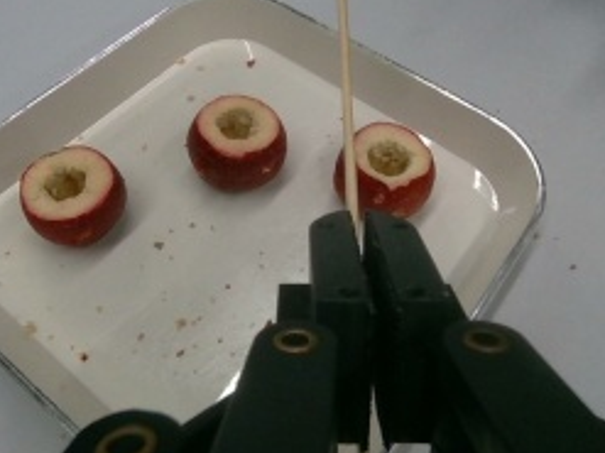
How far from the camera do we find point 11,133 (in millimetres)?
169

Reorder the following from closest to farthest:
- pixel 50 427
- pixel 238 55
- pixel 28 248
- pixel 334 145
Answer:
pixel 50 427 → pixel 28 248 → pixel 334 145 → pixel 238 55

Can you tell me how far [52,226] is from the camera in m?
0.15

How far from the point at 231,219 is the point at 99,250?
0.04 m

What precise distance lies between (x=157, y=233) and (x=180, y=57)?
0.08m

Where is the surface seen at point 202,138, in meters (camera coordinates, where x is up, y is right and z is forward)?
(0.027, -0.030, 0.161)

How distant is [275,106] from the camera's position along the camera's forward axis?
196 mm

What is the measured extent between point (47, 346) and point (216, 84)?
109mm

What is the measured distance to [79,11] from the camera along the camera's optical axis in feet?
0.73

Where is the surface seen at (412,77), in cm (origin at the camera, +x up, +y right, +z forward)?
(5.2, 3.8, 18.4)

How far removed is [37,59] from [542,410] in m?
0.22

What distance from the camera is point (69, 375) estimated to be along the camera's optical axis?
141 millimetres

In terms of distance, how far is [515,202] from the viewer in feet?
0.56

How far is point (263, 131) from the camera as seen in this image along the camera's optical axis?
164 mm

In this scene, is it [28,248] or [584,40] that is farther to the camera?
[584,40]

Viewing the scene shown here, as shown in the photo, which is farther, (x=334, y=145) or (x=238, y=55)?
(x=238, y=55)

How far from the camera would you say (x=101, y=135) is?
0.609 ft

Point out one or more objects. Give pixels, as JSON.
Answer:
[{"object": "skewer", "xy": [349, 131]}]
